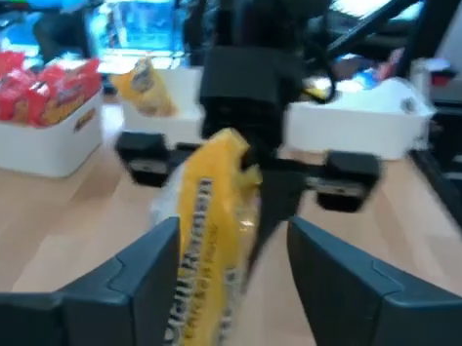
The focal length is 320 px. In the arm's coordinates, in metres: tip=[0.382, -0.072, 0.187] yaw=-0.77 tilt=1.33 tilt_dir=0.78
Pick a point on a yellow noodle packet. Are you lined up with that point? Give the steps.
Yellow noodle packet: at (210, 238)
Where the gripper would land if lowered vertically: below the image
Error right in the image: about -0.007 m
Error up in the image: about 0.009 m
Image right, in the arm's axes = (cos(yaw), sin(yaw)) = (cos(-0.77), sin(-0.77)) = (0.718, -0.696)
Image up, in the arm's axes = (-sin(yaw), cos(yaw)) = (0.696, 0.718)
Move = error right * image right + error up * image up = -0.007 * (0.718, -0.696) + 0.009 * (0.696, 0.718) = (0.001, 0.011) m
New position = tip + move = (0.382, -0.072) + (0.001, 0.011) = (0.383, -0.061) m
Distance to move = sqrt(0.001^2 + 0.011^2) = 0.011 m
Lined up (within 0.02 m)? 0.011 < 0.02, so yes
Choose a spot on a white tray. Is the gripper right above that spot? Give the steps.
White tray: at (24, 141)
Where the gripper would land if lowered vertically: below the image
Error right in the image: about -0.222 m
Error up in the image: about 0.262 m
Image right, in the arm's axes = (cos(yaw), sin(yaw)) = (cos(-0.77), sin(-0.77)) = (0.718, -0.696)
Image up, in the arm's axes = (-sin(yaw), cos(yaw)) = (0.696, 0.718)
Move = error right * image right + error up * image up = -0.222 * (0.718, -0.696) + 0.262 * (0.696, 0.718) = (0.023, 0.343) m
New position = tip + move = (0.382, -0.072) + (0.023, 0.343) = (0.405, 0.271) m
Distance to move = sqrt(0.023^2 + 0.343^2) = 0.344 m
Lined up (within 0.02 m)? 0.344 >= 0.02, so no
